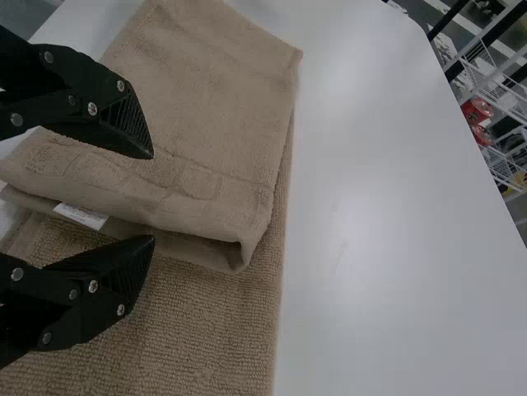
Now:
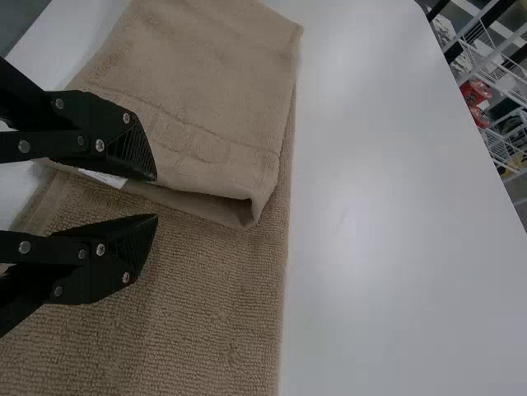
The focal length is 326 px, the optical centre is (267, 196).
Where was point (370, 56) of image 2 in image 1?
[371, 79]
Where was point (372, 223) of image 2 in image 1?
[372, 260]
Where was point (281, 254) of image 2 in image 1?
[273, 300]
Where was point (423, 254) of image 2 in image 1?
[426, 292]
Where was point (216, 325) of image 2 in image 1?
[199, 385]
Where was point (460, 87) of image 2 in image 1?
[461, 105]
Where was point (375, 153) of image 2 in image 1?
[376, 183]
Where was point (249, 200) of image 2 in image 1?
[238, 243]
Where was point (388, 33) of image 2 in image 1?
[389, 55]
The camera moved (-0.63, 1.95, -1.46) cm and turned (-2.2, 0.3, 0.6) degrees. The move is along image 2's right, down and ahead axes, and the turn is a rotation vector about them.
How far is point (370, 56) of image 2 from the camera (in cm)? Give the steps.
Same point in image 1: (371, 79)
Lens distortion: small
Corrected for the turn = (371, 79) rotated by (2.2, -0.3, -0.6) degrees = (369, 64)
Parallax in y = 64 − 56 = 8 px, too small to triangulate
Estimated depth ≈ 50.8 cm
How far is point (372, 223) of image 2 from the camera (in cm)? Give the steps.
Same point in image 1: (372, 260)
Lens distortion: small
Corrected for the turn = (372, 260) rotated by (2.2, -0.3, -0.6) degrees = (370, 246)
Parallax in y = 246 − 223 = 23 px
Pixels from centre = 246 − 196 = 50 px
Depth = (focal length × move down − pixels from centre × move ahead) / parallax = (326 × 1.95 − 50 × (-1.46)) / 23 = (635.7 − (-73)) / 23 = 708.7 / 23 = 30.8 cm
